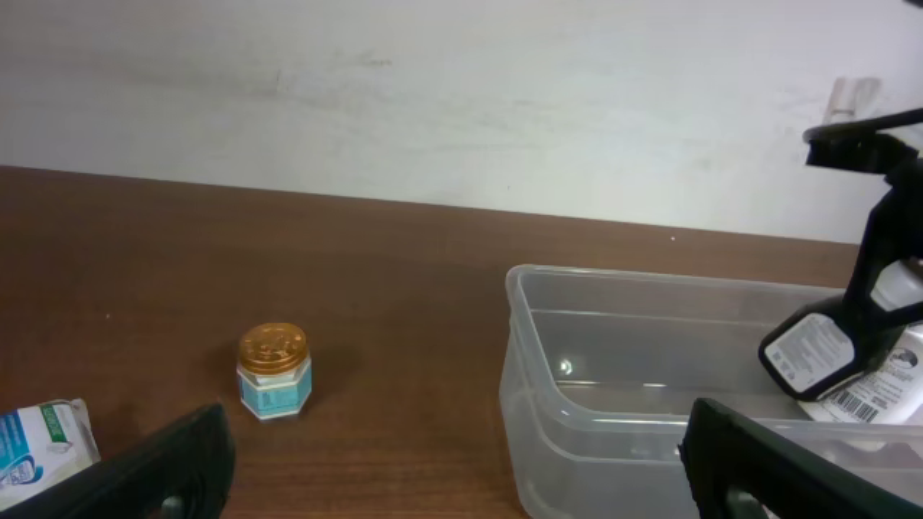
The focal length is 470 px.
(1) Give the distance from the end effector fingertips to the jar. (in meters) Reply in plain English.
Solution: 0.213 meters from the fingertips.
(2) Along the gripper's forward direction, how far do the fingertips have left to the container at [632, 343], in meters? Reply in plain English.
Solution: About 0.217 meters.
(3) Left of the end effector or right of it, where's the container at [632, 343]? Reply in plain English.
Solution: I'd say right.
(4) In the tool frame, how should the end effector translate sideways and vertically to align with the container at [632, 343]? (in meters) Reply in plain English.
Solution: Go 0.127 meters to the right and 0.138 meters down.
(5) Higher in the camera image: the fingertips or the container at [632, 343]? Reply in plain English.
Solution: In the camera image, the container at [632, 343] appears higher than the fingertips.
